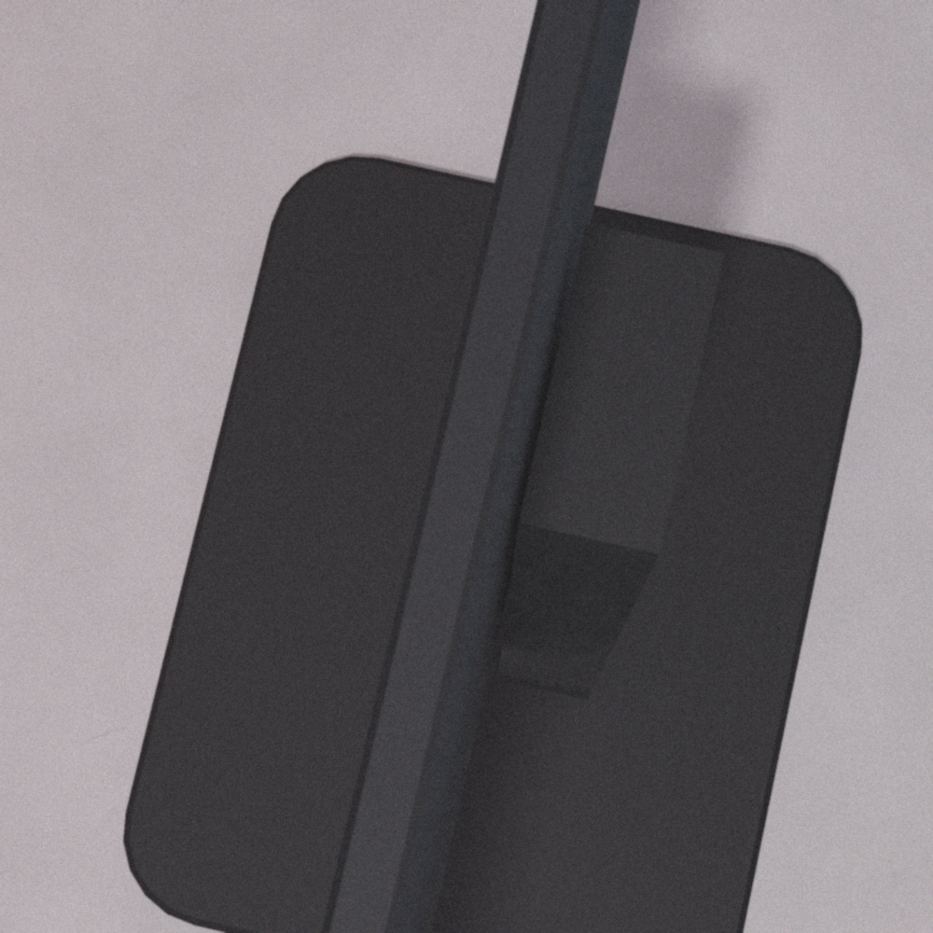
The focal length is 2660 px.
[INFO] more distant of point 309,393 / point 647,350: point 309,393
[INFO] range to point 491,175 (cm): 76
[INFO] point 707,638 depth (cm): 73
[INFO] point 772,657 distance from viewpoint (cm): 73
